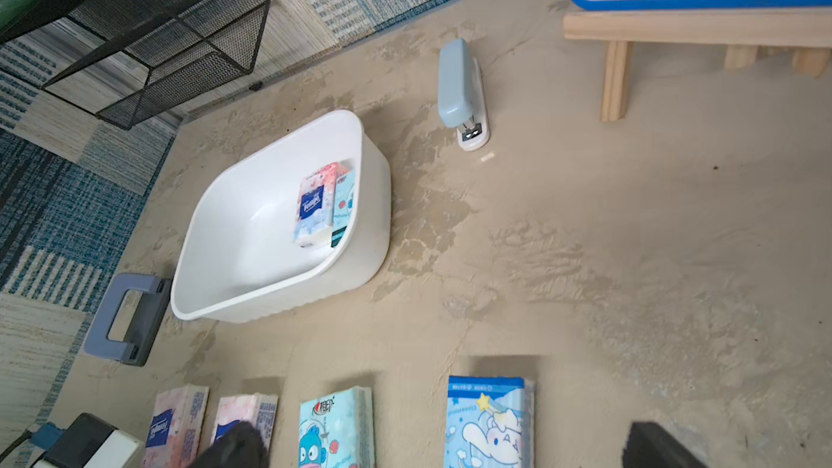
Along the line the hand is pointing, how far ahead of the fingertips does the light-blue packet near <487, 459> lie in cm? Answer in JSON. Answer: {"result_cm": 8.8}
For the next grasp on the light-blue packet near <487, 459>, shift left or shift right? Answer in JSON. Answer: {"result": "right"}
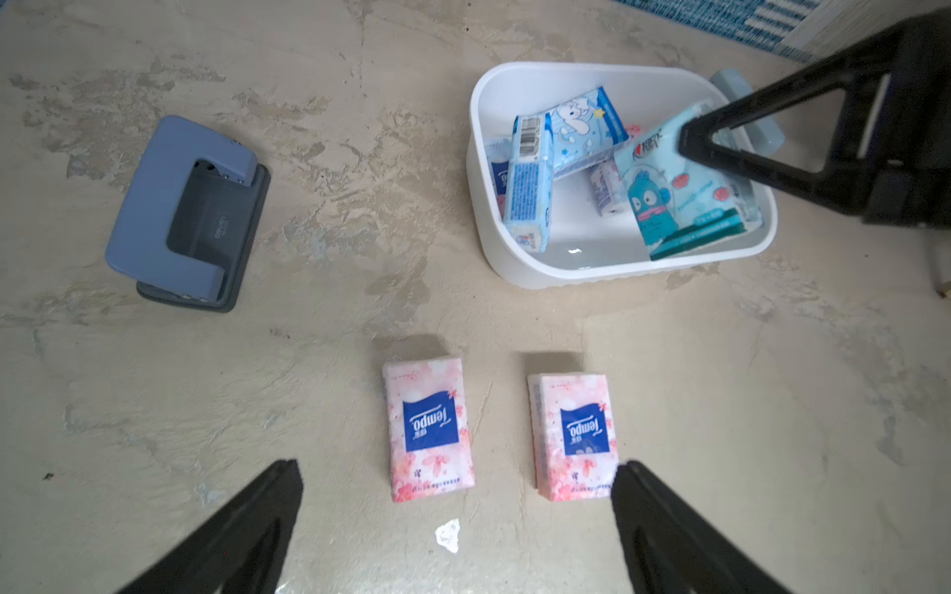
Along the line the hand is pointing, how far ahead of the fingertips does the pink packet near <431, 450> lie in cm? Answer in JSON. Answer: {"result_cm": 7.2}
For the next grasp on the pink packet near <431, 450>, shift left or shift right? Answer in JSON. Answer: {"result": "left"}
